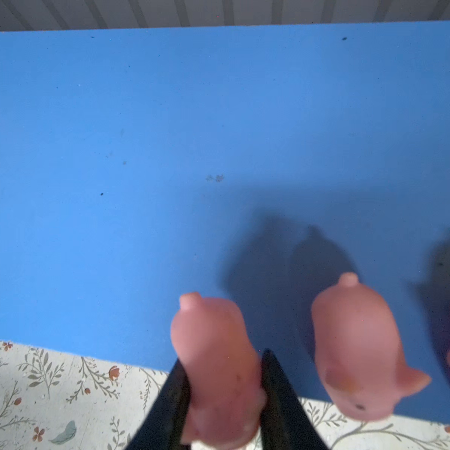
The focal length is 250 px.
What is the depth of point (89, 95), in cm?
16.9
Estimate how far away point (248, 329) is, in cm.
11.7
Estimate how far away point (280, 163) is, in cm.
13.9
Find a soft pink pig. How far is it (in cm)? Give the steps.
Position in the image: (219, 360)
Edge pixels: (186, 373), (260, 365)
Size in the image = √((260 − 186)² + (373 − 365)²) = 74 px
Actual size ≈ 2.3 cm
Depth = focal length × actual size / size in the image = 250 × 2.3 / 74 = 7.8 cm
